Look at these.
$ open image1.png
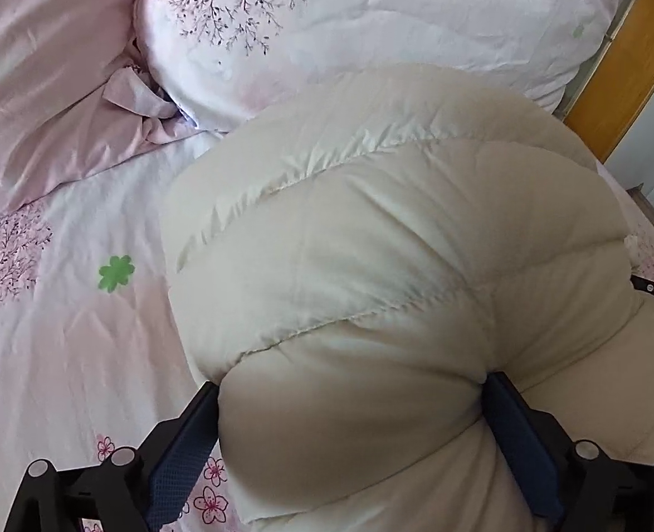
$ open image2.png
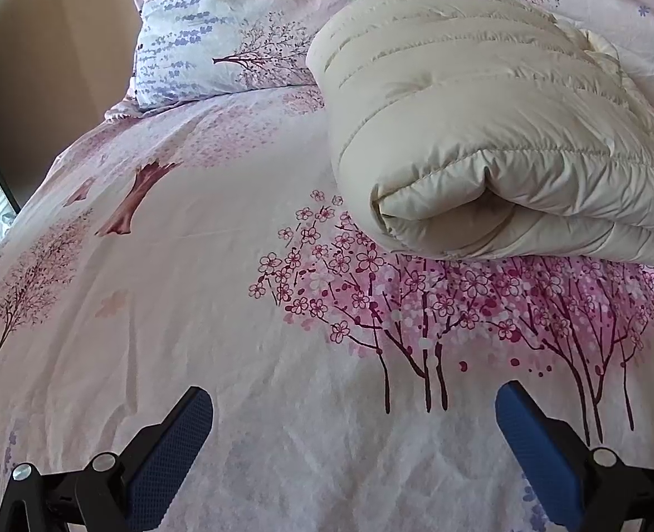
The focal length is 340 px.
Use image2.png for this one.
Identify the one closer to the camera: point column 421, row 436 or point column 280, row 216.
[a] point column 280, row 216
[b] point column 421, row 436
b
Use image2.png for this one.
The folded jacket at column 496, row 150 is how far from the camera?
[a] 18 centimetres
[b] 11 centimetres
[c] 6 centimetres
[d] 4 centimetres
b
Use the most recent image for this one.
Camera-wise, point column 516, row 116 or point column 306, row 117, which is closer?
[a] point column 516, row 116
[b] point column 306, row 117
a
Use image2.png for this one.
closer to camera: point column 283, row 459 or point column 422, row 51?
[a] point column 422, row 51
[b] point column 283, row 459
b
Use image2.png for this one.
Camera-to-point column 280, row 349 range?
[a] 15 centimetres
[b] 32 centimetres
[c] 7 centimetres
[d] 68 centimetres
a
